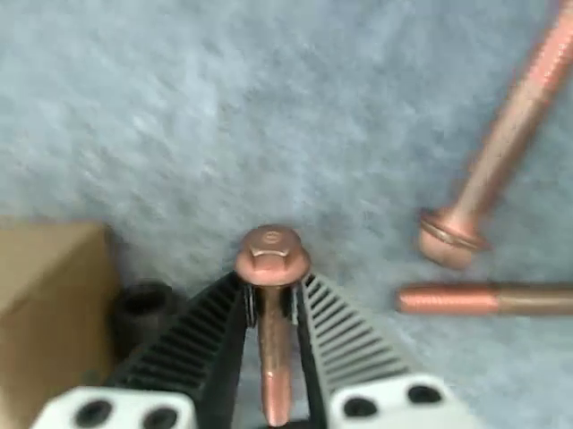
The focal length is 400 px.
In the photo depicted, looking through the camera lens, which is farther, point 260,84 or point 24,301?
point 260,84

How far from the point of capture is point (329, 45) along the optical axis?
9.6 centimetres

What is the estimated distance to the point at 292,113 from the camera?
0.335ft

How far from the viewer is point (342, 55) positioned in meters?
0.10

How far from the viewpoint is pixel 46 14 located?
0.303 ft

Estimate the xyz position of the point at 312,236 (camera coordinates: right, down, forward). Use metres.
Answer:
(0.008, 0.006, 0.117)

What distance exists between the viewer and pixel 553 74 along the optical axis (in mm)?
92

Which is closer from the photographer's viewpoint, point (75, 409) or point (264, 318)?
point (75, 409)

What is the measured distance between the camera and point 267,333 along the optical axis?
0.386ft

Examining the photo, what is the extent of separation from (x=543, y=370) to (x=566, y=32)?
111 millimetres

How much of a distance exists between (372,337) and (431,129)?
0.178 feet

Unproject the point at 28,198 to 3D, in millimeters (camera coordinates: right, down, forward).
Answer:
(-71, -5, 111)

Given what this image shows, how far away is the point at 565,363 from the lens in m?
0.14

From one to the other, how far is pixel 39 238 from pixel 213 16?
0.07 m

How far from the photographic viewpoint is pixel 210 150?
106 mm

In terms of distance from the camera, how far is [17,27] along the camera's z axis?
9.3 centimetres

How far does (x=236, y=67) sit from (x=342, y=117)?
29mm

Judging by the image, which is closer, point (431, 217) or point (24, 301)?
point (24, 301)

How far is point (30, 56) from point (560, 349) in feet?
0.59

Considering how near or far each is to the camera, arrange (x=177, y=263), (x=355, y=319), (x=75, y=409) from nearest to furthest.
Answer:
(x=75, y=409)
(x=355, y=319)
(x=177, y=263)

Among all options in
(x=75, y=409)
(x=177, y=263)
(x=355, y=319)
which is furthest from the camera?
(x=177, y=263)

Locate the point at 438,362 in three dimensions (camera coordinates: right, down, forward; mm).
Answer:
(52, 50, 138)
